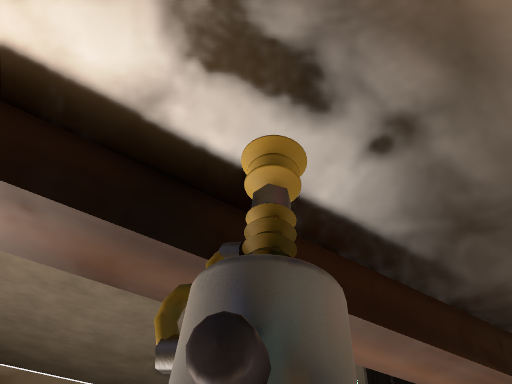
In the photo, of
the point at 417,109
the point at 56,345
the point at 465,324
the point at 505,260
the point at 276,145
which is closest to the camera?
the point at 276,145

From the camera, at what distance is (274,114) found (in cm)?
14.6

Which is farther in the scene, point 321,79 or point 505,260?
point 505,260

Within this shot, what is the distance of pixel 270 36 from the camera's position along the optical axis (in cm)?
12.2

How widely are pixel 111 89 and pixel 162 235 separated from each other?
0.069 meters

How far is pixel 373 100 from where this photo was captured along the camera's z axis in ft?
0.451

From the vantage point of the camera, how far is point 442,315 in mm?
241

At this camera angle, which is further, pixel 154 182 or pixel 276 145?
pixel 154 182

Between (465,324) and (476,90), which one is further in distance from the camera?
(465,324)

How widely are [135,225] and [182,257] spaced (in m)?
0.028

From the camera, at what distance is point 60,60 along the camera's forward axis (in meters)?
0.135

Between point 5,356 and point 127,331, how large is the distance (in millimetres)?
1762

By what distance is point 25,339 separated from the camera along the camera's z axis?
287.0 centimetres

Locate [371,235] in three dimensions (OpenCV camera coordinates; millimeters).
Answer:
(71, 27, 201)

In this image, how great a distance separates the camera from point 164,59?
13.2 centimetres

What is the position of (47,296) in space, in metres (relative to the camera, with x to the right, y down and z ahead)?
(-1.409, 0.706, 2.213)

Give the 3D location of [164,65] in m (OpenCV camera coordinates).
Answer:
(-0.037, -0.052, 0.133)

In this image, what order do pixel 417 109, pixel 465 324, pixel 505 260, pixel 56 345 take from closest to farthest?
pixel 417 109, pixel 505 260, pixel 465 324, pixel 56 345

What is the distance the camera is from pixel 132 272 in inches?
6.89

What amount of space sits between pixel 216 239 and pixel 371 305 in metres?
0.110

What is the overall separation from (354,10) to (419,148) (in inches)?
2.82

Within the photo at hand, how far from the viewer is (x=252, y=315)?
62 millimetres
